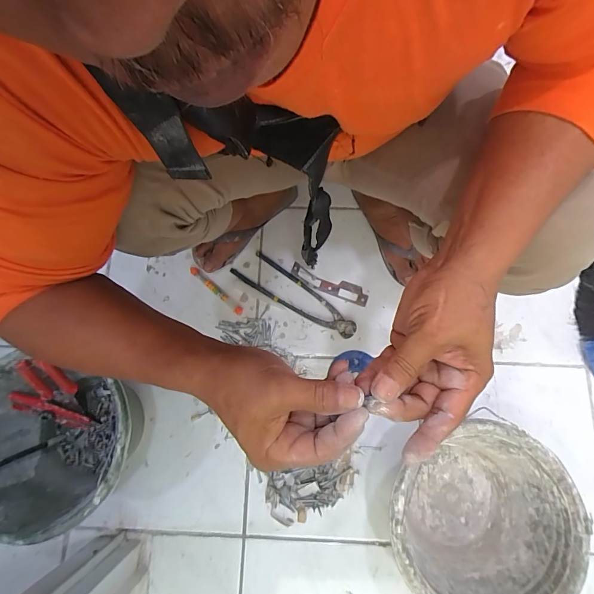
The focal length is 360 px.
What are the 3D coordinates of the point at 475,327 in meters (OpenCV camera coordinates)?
(0.122, 0.021, 0.248)

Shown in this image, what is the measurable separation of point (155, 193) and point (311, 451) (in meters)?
0.266

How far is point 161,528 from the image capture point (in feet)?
1.969

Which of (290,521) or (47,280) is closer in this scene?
(47,280)

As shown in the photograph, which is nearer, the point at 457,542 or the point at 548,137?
the point at 548,137

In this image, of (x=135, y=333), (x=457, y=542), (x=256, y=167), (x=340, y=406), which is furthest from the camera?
(x=457, y=542)

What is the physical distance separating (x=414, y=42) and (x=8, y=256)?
336mm

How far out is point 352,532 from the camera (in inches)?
23.24

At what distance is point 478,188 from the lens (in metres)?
0.288

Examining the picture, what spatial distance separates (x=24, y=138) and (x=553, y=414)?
0.799 metres

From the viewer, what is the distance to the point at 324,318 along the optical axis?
26.52 inches

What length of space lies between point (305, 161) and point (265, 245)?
36.6 centimetres

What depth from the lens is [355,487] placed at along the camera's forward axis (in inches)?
23.98

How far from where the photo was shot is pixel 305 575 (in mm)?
586

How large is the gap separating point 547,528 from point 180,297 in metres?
0.680

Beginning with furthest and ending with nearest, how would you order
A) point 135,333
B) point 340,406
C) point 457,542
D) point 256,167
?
point 457,542, point 256,167, point 135,333, point 340,406

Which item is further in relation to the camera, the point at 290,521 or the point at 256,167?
the point at 290,521

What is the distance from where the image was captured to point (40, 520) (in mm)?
484

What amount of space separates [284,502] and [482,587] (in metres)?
0.302

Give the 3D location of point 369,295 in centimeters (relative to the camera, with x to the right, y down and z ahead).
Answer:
(13.8, -0.3, 68.6)

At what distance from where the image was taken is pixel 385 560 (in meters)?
0.589

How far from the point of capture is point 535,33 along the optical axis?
0.215m

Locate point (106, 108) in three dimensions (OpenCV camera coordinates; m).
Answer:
(-0.124, -0.123, 0.236)
